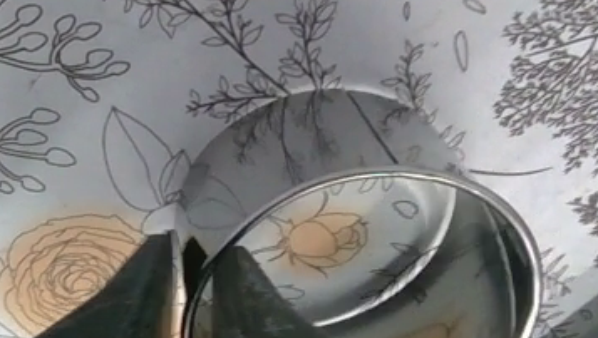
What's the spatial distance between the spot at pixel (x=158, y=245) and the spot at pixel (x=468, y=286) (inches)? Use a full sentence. The segment joining the spot at pixel (x=158, y=245) and the spot at pixel (x=468, y=286) has a length of 3.0 in.
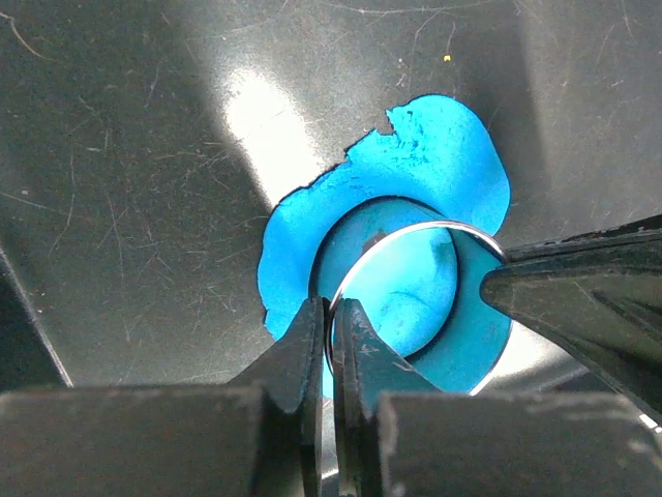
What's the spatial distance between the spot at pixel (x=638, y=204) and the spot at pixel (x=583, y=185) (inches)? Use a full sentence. The segment joining the spot at pixel (x=638, y=204) and the spot at pixel (x=583, y=185) has a length of 1.3 in.
